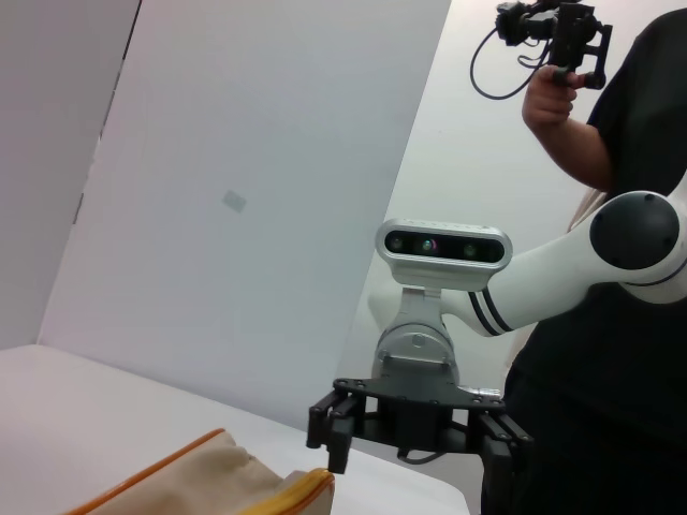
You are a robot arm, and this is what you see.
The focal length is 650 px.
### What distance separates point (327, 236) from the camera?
88.2 cm

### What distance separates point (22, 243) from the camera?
79.4 cm

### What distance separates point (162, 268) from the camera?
89.4 cm

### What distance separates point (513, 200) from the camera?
228.9 cm

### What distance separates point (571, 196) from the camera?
227.8 cm

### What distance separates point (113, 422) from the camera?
69.9 cm

